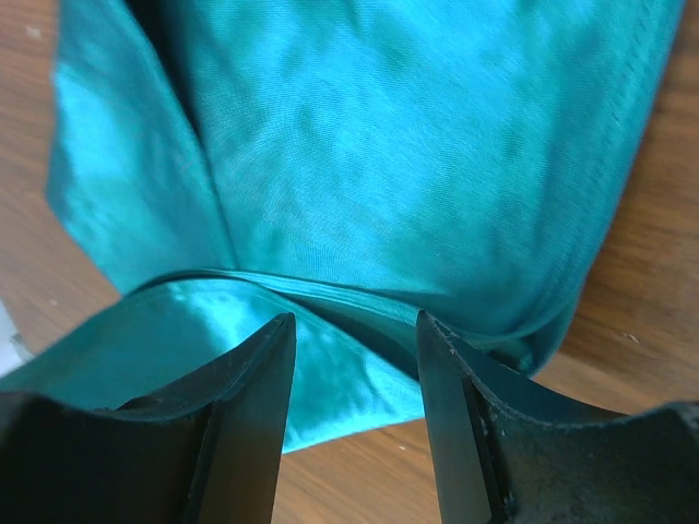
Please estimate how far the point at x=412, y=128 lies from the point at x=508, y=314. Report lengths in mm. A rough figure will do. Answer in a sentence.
The Euclidean distance from the point at x=412, y=128 to the point at x=508, y=314 measures 66 mm.

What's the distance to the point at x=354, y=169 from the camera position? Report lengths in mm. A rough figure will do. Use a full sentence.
The camera's distance to the point at x=354, y=169 comes out to 147 mm.

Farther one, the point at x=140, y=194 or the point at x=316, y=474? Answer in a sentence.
Of the point at x=140, y=194 and the point at x=316, y=474, the camera is farther from the point at x=316, y=474.

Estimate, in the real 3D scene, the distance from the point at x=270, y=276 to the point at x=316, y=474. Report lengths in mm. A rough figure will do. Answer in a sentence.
The actual distance between the point at x=270, y=276 and the point at x=316, y=474 is close to 162 mm.

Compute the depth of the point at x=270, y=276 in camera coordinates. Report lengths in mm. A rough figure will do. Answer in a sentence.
The range from the camera to the point at x=270, y=276 is 201 mm.

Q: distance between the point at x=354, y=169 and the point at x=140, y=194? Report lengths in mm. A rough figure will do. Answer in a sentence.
The distance of the point at x=354, y=169 from the point at x=140, y=194 is about 144 mm.

